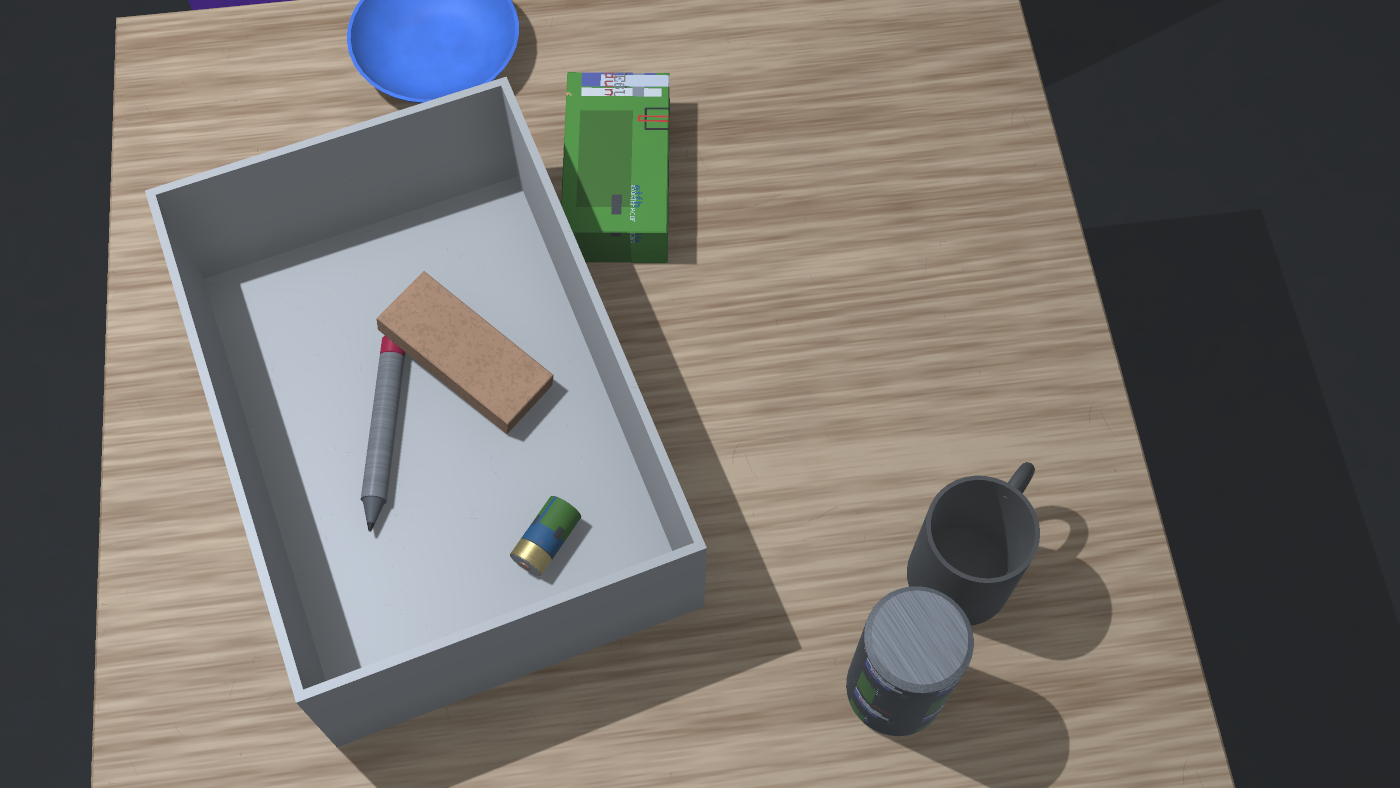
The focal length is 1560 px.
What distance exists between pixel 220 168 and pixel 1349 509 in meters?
1.37

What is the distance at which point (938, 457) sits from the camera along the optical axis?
111.7 cm

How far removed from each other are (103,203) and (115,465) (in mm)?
1010

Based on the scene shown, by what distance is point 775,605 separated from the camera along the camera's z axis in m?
1.07

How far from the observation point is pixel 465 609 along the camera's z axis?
1.06m

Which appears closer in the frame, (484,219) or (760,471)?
(760,471)

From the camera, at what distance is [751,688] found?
41.10 inches

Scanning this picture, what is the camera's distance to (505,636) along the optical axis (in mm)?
958

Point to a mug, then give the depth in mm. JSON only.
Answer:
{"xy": [977, 542], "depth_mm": 1085}

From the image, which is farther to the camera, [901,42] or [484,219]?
[901,42]

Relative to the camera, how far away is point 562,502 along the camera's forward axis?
1068mm

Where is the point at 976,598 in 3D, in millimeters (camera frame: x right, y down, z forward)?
(179, 132, 1008)

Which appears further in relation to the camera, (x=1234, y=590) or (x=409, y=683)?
(x=1234, y=590)

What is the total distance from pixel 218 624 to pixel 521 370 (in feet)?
0.88

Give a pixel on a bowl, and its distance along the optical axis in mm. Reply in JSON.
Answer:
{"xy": [431, 44], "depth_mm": 1261}

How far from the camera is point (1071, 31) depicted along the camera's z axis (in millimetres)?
2140

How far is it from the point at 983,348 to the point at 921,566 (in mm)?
206

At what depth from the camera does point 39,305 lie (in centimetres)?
194.3

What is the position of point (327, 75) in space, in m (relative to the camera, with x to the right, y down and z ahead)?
(-0.299, -0.256, 1.252)
